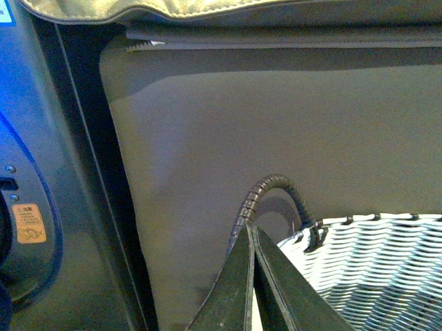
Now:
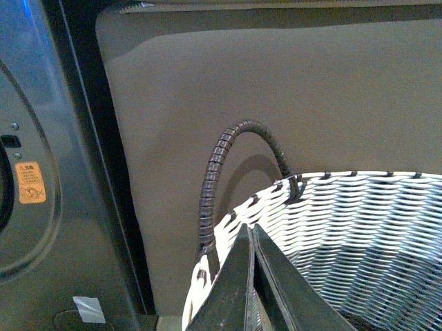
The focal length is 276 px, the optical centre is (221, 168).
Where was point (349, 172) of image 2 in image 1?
[372, 216]
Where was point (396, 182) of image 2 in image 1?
[421, 225]
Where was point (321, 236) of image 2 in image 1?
[338, 276]
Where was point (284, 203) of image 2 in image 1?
[303, 252]
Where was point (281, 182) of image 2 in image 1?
[302, 233]
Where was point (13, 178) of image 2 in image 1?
[10, 219]
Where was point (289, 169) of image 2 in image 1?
[310, 218]
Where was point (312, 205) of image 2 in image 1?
[331, 248]
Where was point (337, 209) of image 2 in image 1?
[356, 251]
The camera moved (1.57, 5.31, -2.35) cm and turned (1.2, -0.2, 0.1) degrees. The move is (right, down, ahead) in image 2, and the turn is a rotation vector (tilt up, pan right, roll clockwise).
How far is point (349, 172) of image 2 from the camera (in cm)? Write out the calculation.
Same point in image 1: (372, 216)
Lens distortion: small
Without the rotation = (372, 216) rotated by (-1.2, 0.2, -0.1) degrees = (374, 222)
Shift in y = 222 - 172 = 50 px
Pixels from centre = 222 - 168 = 54 px
Depth = (focal length * move down - pixels from centre * move ahead) / shift = (276 * 5.31 - 54 * (-2.35)) / 50 = (1465.56 - (-126.9)) / 50 = 1592.46 / 50 = 31.8 cm
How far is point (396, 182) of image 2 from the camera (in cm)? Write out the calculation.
Same point in image 1: (421, 225)
Lens distortion: small
Without the rotation = (421, 225) rotated by (-1.2, 0.2, -0.1) degrees = (423, 231)
Shift in y = 231 - 182 = 49 px
Pixels from centre = 231 - 168 = 63 px
Depth = (focal length * move down - pixels from centre * move ahead) / shift = (276 * 5.31 - 63 * (-2.35)) / 49 = (1465.56 - (-148.05)) / 49 = 1613.61 / 49 = 32.9 cm
